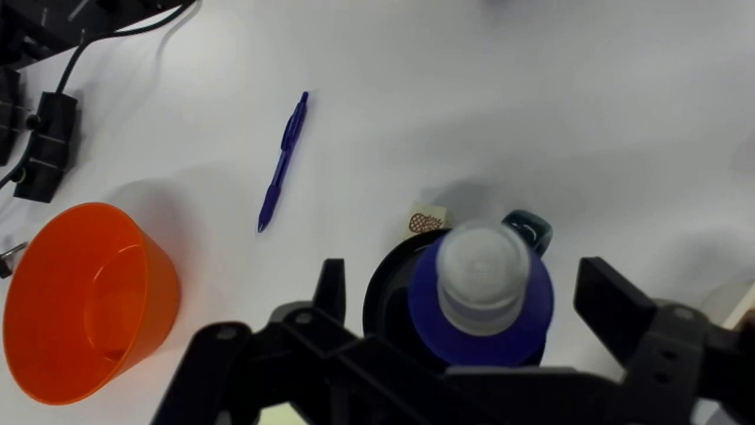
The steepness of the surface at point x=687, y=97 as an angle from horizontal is 0 degrees.
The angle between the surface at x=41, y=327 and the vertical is 23 degrees.
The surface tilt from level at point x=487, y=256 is 13 degrees.
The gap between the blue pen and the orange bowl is 7.8 centimeters.
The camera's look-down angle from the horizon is 64 degrees.
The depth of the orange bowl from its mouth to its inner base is 6.0 centimeters.
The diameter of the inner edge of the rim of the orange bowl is 15.9 centimeters.
